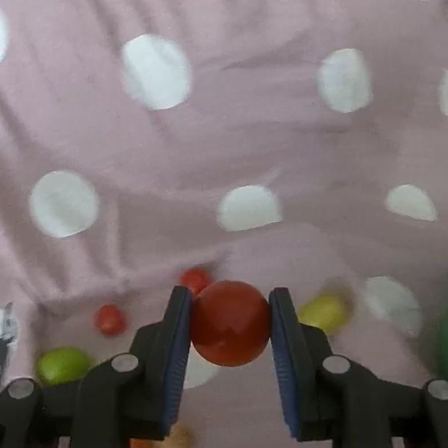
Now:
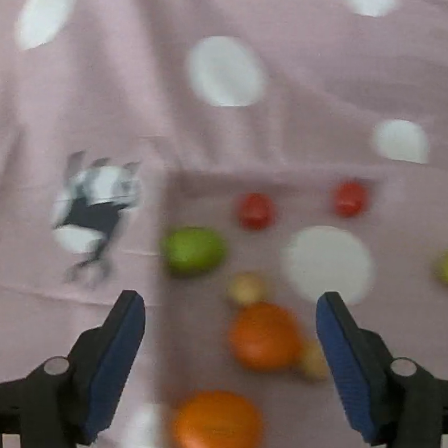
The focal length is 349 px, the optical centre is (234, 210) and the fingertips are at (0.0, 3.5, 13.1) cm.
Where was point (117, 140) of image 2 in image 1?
out of view
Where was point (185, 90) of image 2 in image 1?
[33, 232]
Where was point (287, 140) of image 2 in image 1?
[125, 249]
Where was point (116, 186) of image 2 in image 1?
[3, 324]
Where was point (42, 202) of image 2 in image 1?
out of view
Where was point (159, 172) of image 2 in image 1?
[28, 307]
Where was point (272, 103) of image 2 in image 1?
[107, 219]
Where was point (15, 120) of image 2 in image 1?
out of view
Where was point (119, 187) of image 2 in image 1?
[5, 324]
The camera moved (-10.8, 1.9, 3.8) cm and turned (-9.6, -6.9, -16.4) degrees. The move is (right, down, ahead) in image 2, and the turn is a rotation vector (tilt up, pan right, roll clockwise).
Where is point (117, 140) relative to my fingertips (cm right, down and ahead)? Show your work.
Match in image 1: out of view, so can't triangulate
Depth by eye ~ 26.7 cm
Right of the camera ~ -9.4 cm
Down from the camera ~ -5.7 cm
From the fingertips = (right, down, depth) - fingertips = (-9.4, -5.7, 26.7) - (0.0, 3.5, 13.1) = (-9.4, -9.2, 13.6) cm
Is that point where the fingertips would close? no
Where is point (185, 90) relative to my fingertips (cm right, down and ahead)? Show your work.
Match in image 1: (33, 232)
Lens distortion: too large to triangulate
Depth by eye ~ 26.8 cm
Right of the camera ~ -3.9 cm
Down from the camera ~ -9.7 cm
From the fingertips = (right, down, depth) - fingertips = (-3.9, -9.7, 26.8) - (0.0, 3.5, 13.1) = (-3.9, -13.2, 13.7) cm
Is that point where the fingertips would close? no
